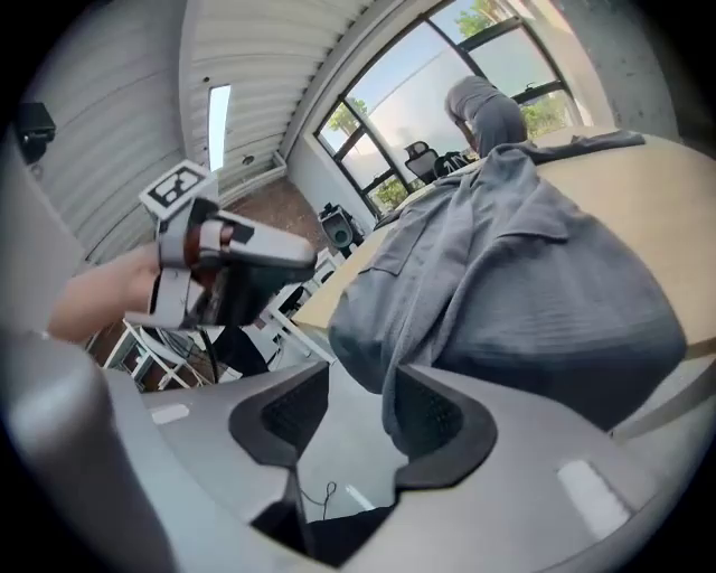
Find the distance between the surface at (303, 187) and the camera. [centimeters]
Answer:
about 323.4 cm
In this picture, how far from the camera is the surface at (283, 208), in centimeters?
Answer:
about 312.5 cm
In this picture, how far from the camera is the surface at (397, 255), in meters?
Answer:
about 0.293 m
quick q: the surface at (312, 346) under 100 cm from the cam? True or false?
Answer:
false
